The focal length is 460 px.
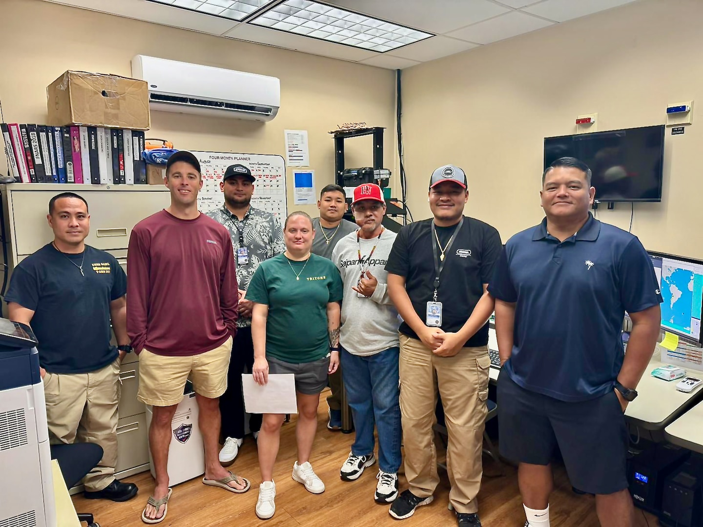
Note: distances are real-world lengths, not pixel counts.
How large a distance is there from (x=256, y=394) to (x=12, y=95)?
8.47ft

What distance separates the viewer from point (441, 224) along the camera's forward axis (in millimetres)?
2186

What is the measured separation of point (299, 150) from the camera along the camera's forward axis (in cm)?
434

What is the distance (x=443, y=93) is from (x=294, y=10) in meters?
1.85

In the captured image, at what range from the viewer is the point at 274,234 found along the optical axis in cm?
293

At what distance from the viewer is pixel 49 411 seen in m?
2.14

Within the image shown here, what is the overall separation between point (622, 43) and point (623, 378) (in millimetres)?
2819

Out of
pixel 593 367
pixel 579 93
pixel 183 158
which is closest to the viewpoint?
pixel 593 367

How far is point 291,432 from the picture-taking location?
310 cm

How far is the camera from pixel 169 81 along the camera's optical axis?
3.37 metres

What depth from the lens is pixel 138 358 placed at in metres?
2.44

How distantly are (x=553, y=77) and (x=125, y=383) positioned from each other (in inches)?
151

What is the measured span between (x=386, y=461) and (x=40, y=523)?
1.65 meters

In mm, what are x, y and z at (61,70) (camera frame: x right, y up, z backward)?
(-1995, 1327, -3137)

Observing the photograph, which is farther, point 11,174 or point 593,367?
point 11,174

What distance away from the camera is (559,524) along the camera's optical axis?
7.14ft

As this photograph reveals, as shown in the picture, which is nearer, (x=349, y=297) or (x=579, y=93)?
(x=349, y=297)

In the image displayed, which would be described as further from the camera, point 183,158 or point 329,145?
point 329,145

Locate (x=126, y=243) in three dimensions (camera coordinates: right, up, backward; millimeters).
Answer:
(-1250, 110, -2533)

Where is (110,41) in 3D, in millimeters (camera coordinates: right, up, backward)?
(-1736, 1600, -3283)

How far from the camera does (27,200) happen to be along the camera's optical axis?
7.38 feet

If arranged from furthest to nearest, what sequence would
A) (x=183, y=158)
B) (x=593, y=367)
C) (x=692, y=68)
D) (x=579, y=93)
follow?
(x=579, y=93)
(x=692, y=68)
(x=183, y=158)
(x=593, y=367)

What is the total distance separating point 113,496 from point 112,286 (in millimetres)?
1100
